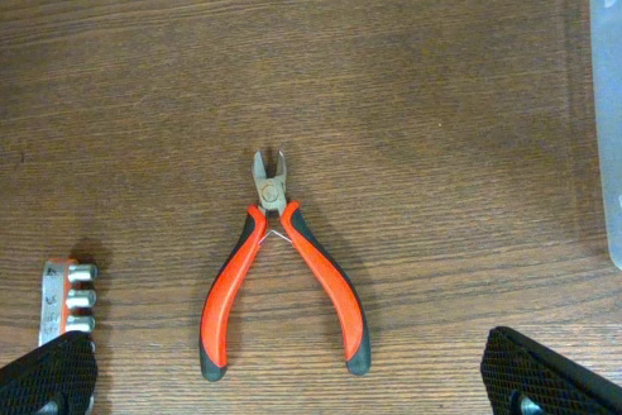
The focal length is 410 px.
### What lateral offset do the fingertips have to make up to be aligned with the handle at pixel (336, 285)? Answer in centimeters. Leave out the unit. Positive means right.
2.0

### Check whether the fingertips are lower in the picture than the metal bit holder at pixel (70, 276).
yes

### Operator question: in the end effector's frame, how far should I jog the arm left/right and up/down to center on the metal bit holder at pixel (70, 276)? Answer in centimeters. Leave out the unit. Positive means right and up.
(-10.7, -4.5)

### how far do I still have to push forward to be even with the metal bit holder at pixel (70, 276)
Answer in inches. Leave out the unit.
3.6

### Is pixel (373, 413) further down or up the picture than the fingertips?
down

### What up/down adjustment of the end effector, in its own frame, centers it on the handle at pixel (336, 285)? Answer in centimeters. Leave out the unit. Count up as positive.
-3.8

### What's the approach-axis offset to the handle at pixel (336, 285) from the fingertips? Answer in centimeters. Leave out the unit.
7.6

